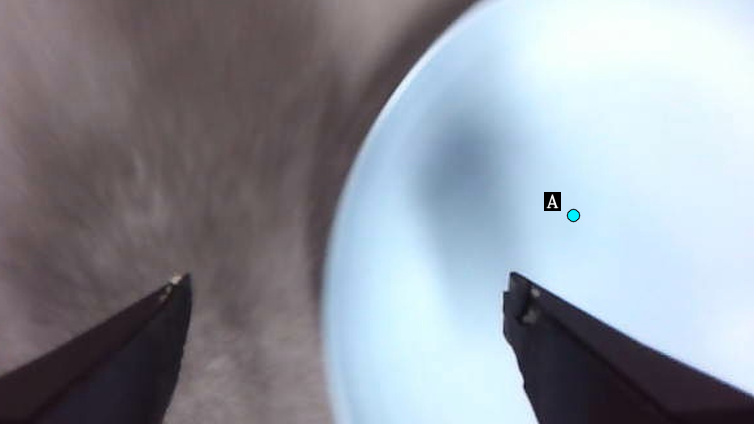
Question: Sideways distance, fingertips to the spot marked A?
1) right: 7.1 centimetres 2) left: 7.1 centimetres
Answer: 1) right: 7.1 centimetres

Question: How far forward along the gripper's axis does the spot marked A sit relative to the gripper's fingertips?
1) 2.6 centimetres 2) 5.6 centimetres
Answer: 2) 5.6 centimetres

